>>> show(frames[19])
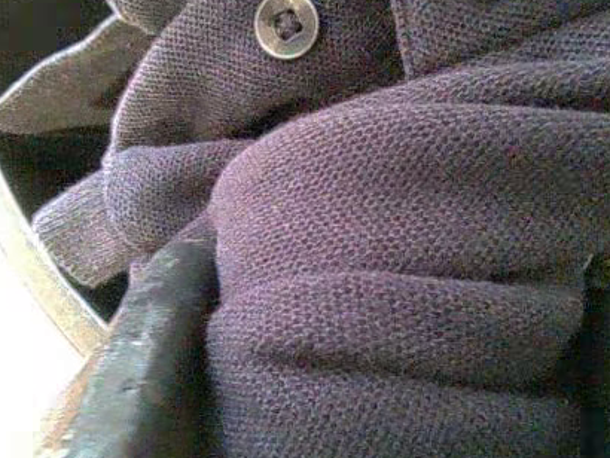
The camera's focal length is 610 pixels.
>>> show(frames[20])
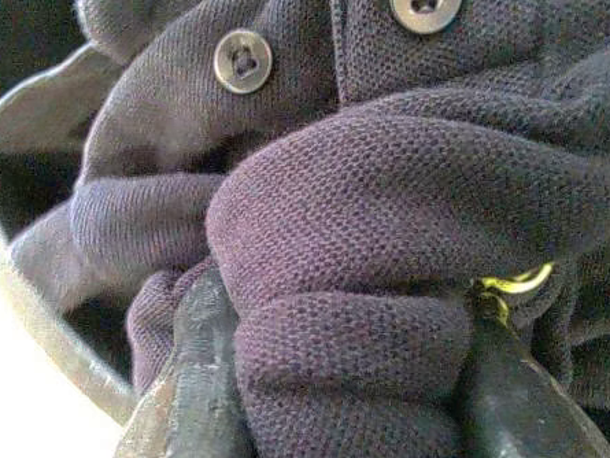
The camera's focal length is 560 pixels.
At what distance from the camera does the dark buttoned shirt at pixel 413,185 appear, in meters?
0.062m.
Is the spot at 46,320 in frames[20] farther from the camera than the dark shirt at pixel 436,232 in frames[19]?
Yes.
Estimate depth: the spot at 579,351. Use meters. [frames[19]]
0.079m.
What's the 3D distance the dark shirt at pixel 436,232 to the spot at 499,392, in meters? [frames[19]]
0.019m.
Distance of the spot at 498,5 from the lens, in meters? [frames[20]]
0.069m.
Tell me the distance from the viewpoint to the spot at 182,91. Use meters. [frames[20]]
0.090m.
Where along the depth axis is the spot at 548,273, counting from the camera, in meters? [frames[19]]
0.070m.
